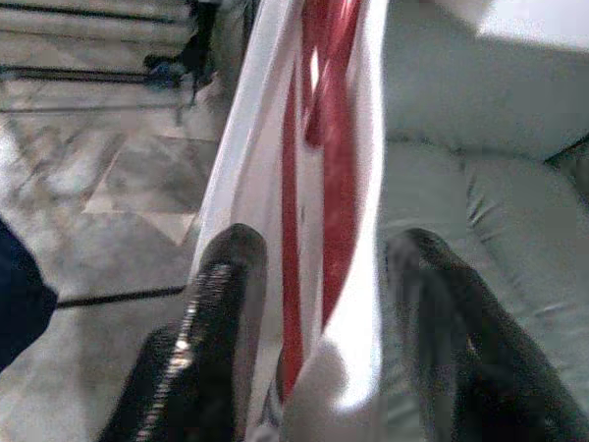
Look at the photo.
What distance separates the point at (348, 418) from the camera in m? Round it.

Estimated at 0.07 meters.

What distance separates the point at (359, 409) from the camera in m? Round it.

Estimated at 0.07 meters.

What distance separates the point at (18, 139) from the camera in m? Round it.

Estimated at 1.04 meters.

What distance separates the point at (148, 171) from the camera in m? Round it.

Estimated at 1.08 meters.

